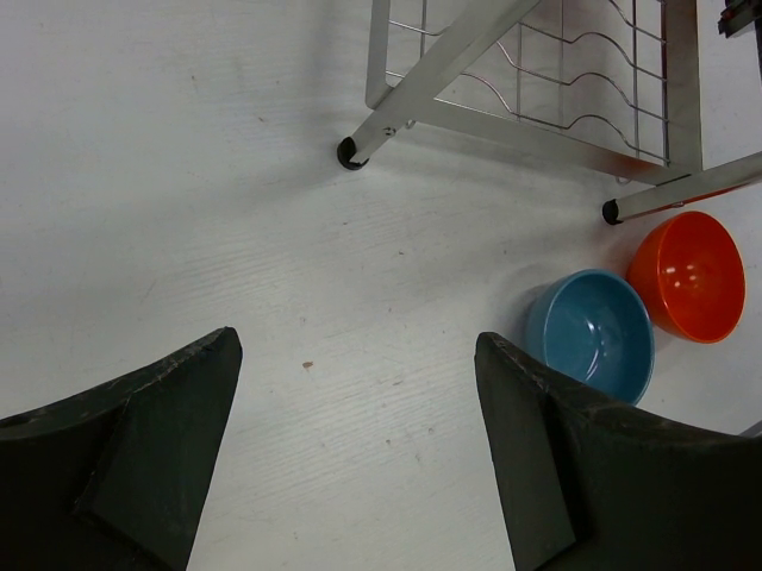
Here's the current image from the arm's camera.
### Which object is more distant from the gripper's fingertips, the dish rack @ 514,48 or the blue bowl @ 588,326?
the dish rack

### Going sideways, which direction moves the gripper away from the orange bowl @ 686,268: right or left?
left

### Does a 400 mm forward stroke of the gripper leave the fingertips short of the orange bowl @ 686,268? Answer yes or no.
no

### Answer up or down. In the frame, which way is the dish rack @ 514,48 from the orange bowl @ 686,268?
up

